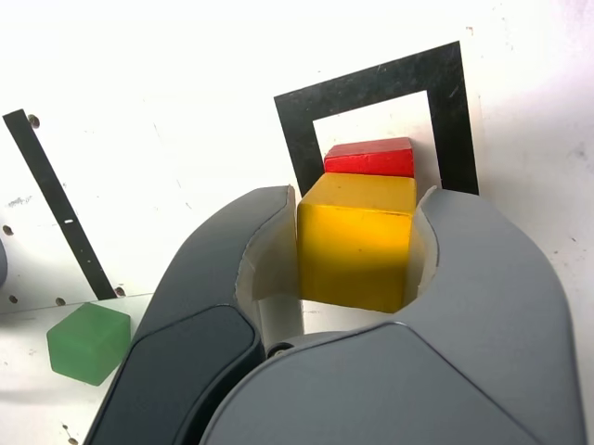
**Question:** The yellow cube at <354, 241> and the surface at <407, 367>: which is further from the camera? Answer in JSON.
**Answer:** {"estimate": "yellow cube at <354, 241>"}

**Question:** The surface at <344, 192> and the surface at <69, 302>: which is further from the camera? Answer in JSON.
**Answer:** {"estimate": "surface at <69, 302>"}

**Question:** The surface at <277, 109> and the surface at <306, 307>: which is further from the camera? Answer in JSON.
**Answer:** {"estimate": "surface at <306, 307>"}

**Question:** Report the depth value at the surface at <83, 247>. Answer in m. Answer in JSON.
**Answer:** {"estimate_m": 0.276}

